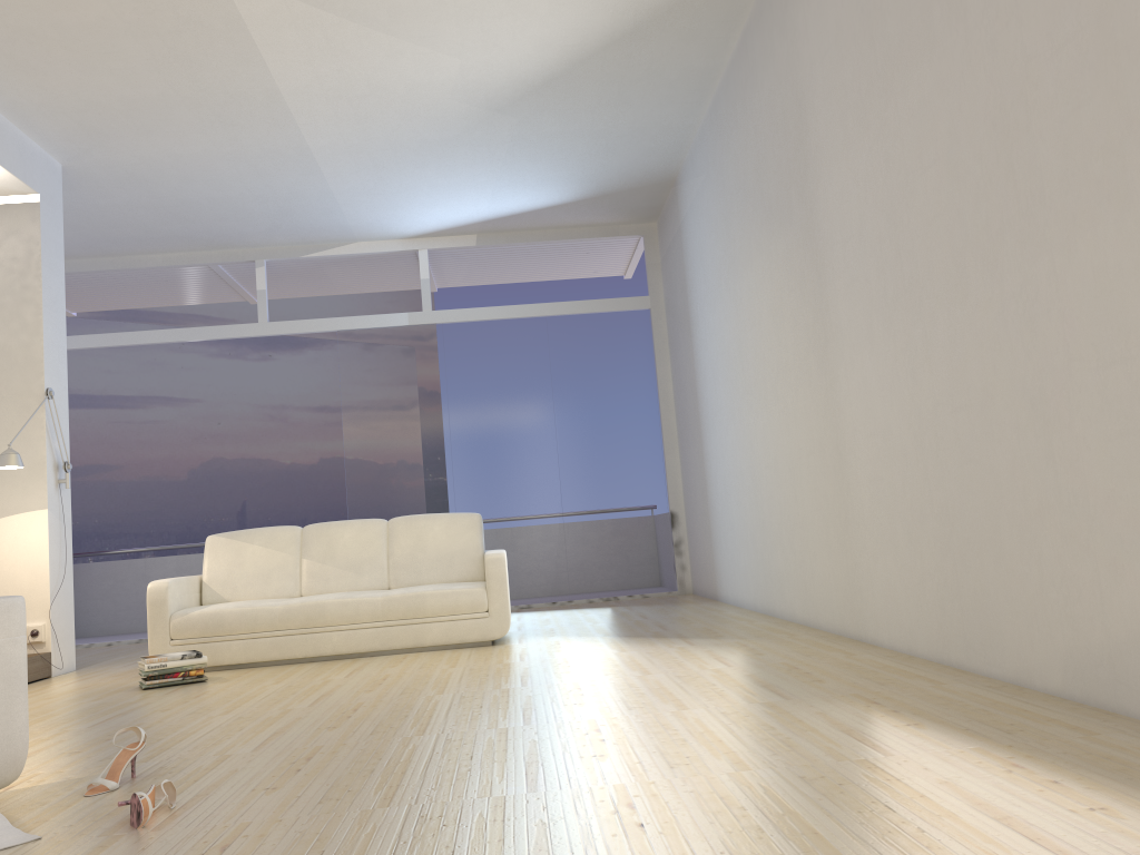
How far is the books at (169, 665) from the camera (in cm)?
542.4
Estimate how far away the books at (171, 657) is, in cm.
542.4
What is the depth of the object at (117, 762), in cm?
292.1
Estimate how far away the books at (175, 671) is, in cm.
542.0
